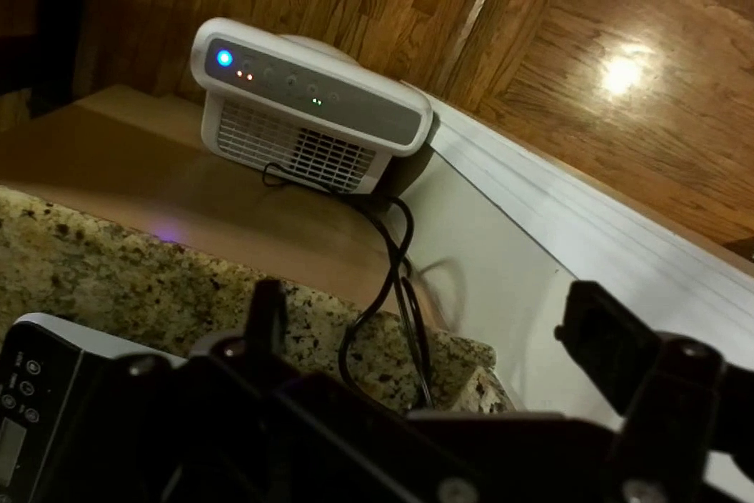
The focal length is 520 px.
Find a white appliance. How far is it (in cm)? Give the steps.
Pixel: (305, 113)
Edge pixels: (192, 73), (417, 148)
Span in the image = √((417 - 192)² + (148 - 73)²) = 237 px
Actual span ≈ 41.4 cm
Depth = focal length · actual span / span in the image = 520 · 41.4 / 237 = 90.8 cm
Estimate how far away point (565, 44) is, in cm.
143.8
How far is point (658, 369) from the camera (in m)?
0.107
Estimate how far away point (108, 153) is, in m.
0.843
